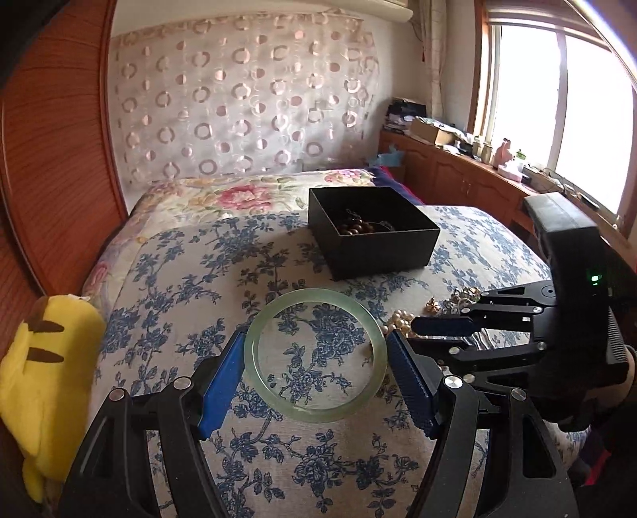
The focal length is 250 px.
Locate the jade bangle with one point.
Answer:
(315, 355)

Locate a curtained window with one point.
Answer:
(557,100)

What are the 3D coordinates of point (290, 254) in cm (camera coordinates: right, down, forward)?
(-3.4, -2.1, 29.9)

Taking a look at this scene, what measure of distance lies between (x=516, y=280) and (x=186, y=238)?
502 millimetres

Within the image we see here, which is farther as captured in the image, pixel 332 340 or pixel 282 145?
pixel 282 145

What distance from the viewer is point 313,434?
143 mm

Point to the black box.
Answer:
[374,231]

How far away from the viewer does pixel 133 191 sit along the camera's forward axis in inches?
64.64

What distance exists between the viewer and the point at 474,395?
0.06 meters

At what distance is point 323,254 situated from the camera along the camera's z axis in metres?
0.29

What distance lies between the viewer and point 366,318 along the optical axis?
0.13 m

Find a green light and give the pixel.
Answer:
(594, 278)

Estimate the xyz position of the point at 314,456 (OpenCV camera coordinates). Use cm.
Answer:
(-0.3, 12.4, 13.0)

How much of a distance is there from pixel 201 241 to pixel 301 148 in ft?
6.44

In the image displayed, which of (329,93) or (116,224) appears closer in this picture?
(116,224)

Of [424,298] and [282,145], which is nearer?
[424,298]

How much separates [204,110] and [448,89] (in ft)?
6.90

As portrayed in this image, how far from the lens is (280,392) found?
0.550 feet

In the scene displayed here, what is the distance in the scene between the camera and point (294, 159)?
79.85 inches

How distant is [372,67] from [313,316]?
7.789 ft

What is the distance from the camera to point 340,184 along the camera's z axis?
1.30m

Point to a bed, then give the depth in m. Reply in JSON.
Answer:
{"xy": [191, 279], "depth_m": 0.256}
